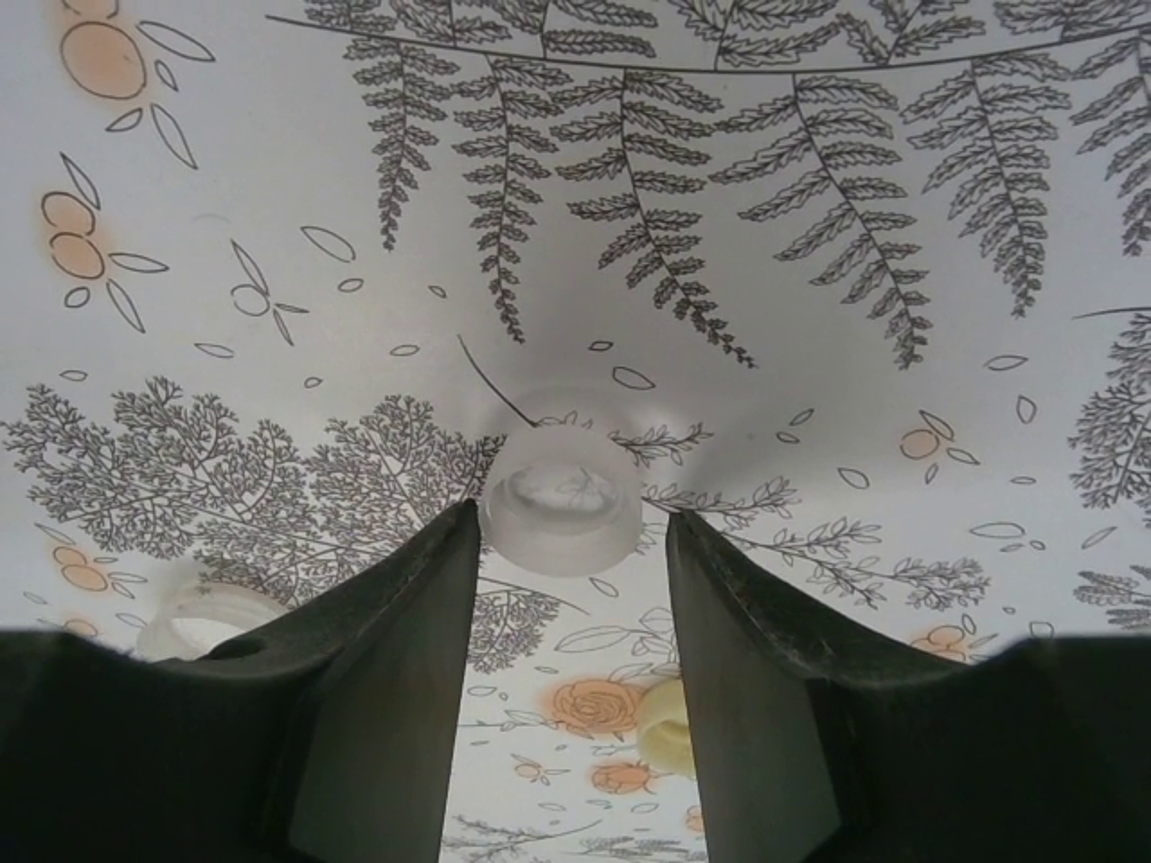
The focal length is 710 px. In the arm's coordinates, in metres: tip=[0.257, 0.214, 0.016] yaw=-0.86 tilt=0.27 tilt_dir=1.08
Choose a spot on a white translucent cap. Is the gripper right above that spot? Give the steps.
White translucent cap: at (562, 513)
Where the gripper would land: (572, 510)
Offset right in the picture ≈ -0.002 m
Offset up in the picture ≈ -0.001 m
Picture right, in the arm's axes = (cos(yaw), sin(yaw)) = (cos(-0.86), sin(-0.86)) = (0.652, -0.758)
Picture up, in the arm's axes = (-sin(yaw), cos(yaw)) = (0.758, 0.652)
Move = offset right · picture right + offset up · picture up = -0.002 · (0.652, -0.758) + (-0.001) · (0.758, 0.652) = (-0.002, 0.001) m
Goal = tip + move = (0.257, 0.214) + (-0.002, 0.001) = (0.255, 0.215) m
Distance to move = √((-0.002)² + 0.001²) = 0.002 m
Lined up (within 0.02 m)? 0.002 < 0.02, so yes
